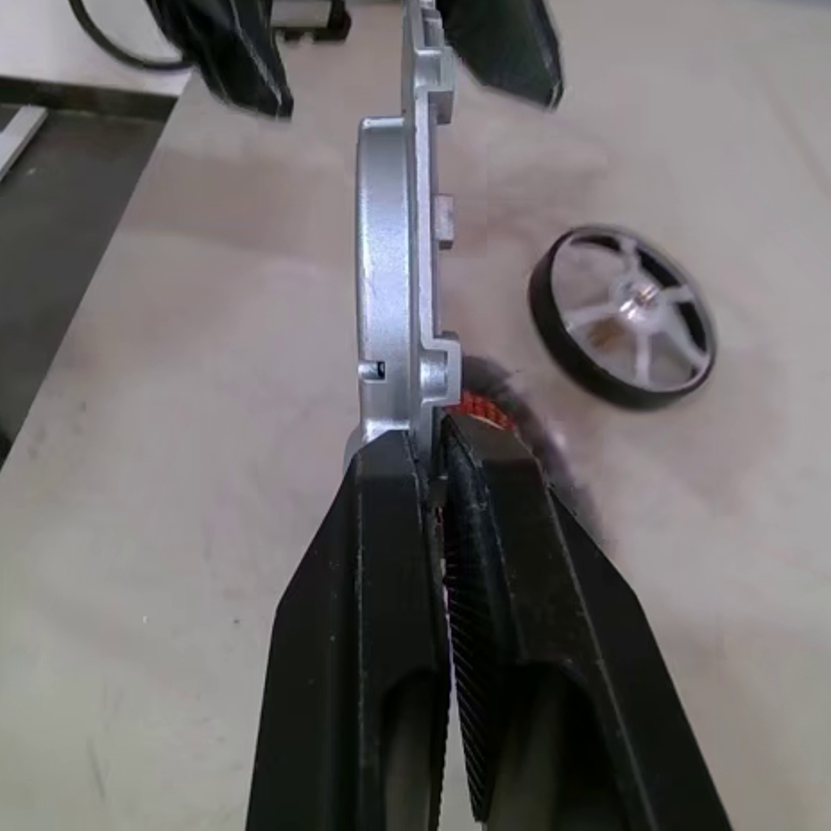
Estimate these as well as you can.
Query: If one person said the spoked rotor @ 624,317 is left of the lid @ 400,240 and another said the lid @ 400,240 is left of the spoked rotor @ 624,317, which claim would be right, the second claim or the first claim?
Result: The second claim
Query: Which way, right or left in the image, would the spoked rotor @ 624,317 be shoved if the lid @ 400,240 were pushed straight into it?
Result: Right
